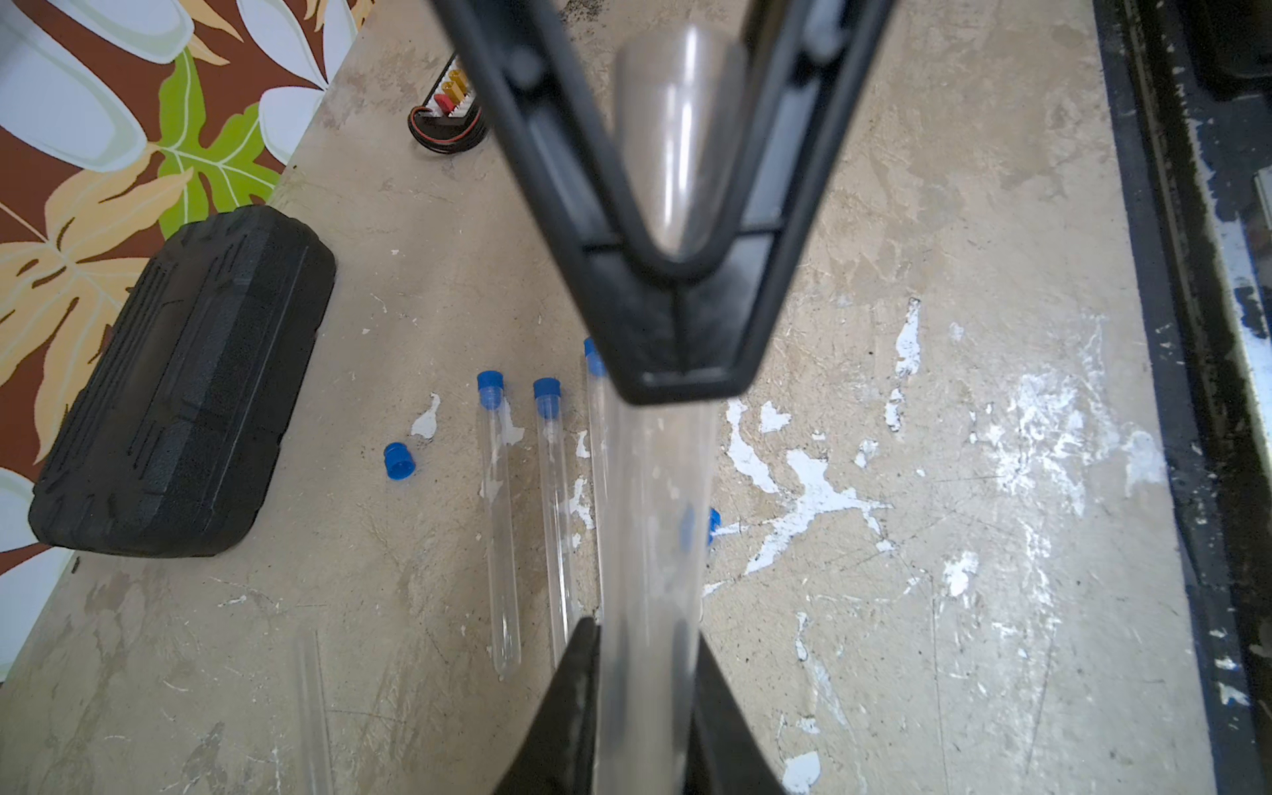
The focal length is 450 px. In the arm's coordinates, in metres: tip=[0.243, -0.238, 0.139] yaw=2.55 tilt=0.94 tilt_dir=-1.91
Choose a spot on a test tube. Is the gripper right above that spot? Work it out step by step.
Test tube: pixel (497, 489)
Going straight down, the gripper lands at: (726, 626)
Error right in the picture ≈ -0.130 m
Error up in the picture ≈ 0.068 m
Picture right, in the arm's axes = (cos(yaw), sin(yaw)) = (cos(2.55), sin(2.55)) = (-0.830, 0.558)
Picture up, in the arm's axes = (-sin(yaw), cos(yaw)) = (-0.558, -0.830)
Move = error right × picture right + error up × picture up = -0.130 × (-0.830, 0.558) + 0.068 × (-0.558, -0.830) = (0.070, -0.129) m
Goal = tip + move = (0.243, -0.238) + (0.070, -0.129) = (0.313, -0.367) m
Distance to move = √(0.070² + (-0.129)²) = 0.147 m
Lined up (within 0.02 m)? 0.147 ≥ 0.02, so no
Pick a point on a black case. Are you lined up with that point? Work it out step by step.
Black case: pixel (156, 473)
Going straight down, the gripper lands at: (726, 626)
Error right in the picture ≈ -0.327 m
Error up in the picture ≈ 0.078 m
Picture right, in the arm's axes = (cos(yaw), sin(yaw)) = (cos(2.55), sin(2.55)) = (-0.830, 0.558)
Picture up, in the arm's axes = (-sin(yaw), cos(yaw)) = (-0.558, -0.830)
Move = error right × picture right + error up × picture up = -0.327 × (-0.830, 0.558) + 0.078 × (-0.558, -0.830) = (0.228, -0.247) m
Goal = tip + move = (0.243, -0.238) + (0.228, -0.247) = (0.471, -0.485) m
Distance to move = √(0.228² + (-0.247)²) = 0.336 m
Lined up (within 0.02 m)? 0.336 ≥ 0.02, so no
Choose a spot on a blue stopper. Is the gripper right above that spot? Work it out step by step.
Blue stopper: pixel (399, 465)
Going straight down, the gripper lands at: (726, 626)
Error right in the picture ≈ -0.200 m
Error up in the picture ≈ 0.086 m
Picture right, in the arm's axes = (cos(yaw), sin(yaw)) = (cos(2.55), sin(2.55)) = (-0.830, 0.558)
Picture up, in the arm's axes = (-sin(yaw), cos(yaw)) = (-0.558, -0.830)
Move = error right × picture right + error up × picture up = -0.200 × (-0.830, 0.558) + 0.086 × (-0.558, -0.830) = (0.118, -0.183) m
Goal = tip + move = (0.243, -0.238) + (0.118, -0.183) = (0.361, -0.421) m
Distance to move = √(0.118² + (-0.183)²) = 0.218 m
Lined up (within 0.02 m)? 0.218 ≥ 0.02, so no
